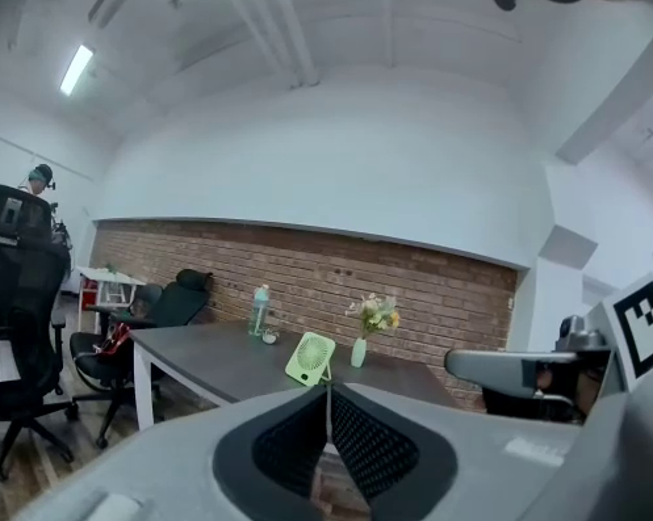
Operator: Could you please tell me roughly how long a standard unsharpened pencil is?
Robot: A standard unsharpened pencil is about 19 centimetres long.
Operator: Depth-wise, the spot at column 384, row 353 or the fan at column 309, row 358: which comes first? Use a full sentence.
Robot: Between the spot at column 384, row 353 and the fan at column 309, row 358, the one more in the foreground is the fan at column 309, row 358.
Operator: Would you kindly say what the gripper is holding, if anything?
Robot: Nothing, it appears empty
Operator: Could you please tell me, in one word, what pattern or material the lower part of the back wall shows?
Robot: Brick
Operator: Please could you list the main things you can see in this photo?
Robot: There is a dark-topped table with a small green fan, a bottle and a vase of flowers, along with office chairs, a wall, a ceiling light and part of a person in the background.
